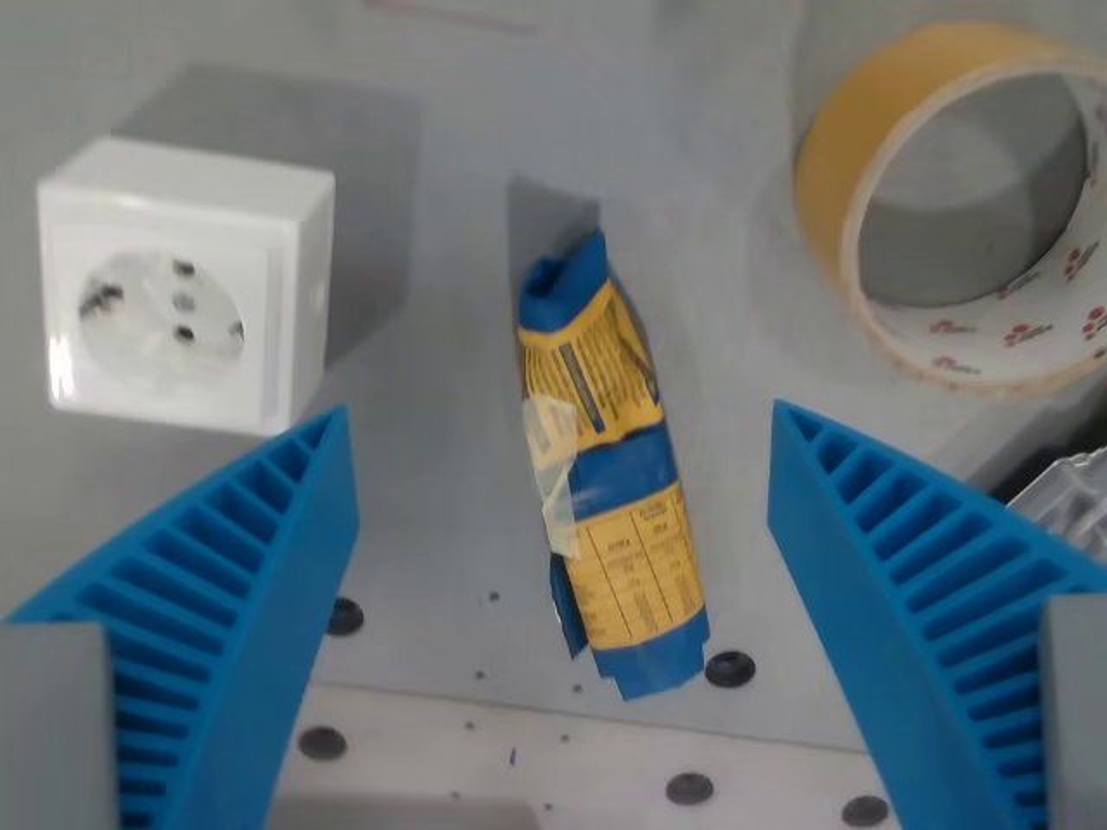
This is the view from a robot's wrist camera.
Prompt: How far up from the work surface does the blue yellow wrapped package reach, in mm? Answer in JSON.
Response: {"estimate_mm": 36}

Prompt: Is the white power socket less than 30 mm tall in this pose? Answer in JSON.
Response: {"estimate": false}

